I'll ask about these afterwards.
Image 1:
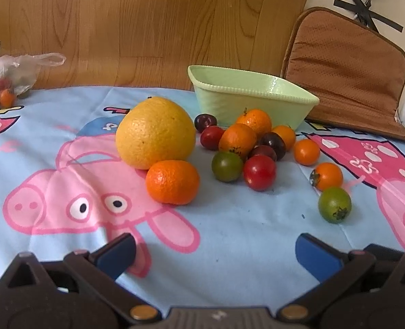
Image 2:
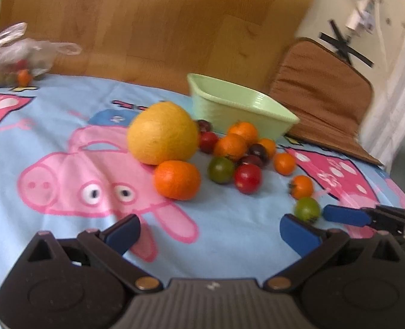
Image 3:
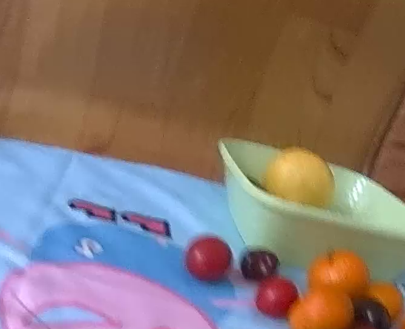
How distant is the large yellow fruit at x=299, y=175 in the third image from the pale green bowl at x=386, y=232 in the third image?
4.2 in
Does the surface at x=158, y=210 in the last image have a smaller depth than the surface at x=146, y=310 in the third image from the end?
no
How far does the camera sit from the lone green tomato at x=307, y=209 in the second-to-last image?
7.7 in
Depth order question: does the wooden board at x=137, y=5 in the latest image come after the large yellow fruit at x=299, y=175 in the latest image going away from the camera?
yes
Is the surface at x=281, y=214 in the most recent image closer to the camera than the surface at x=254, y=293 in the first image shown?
no
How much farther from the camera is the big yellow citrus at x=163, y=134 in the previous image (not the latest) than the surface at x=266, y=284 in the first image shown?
1.6 in
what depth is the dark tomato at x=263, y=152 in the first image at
9.1 in
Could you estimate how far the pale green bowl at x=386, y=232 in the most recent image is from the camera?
11.8 in
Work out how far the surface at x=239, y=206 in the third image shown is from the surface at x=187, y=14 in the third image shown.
9.0 in
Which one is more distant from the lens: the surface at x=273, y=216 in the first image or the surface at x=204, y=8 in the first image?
the surface at x=204, y=8 in the first image
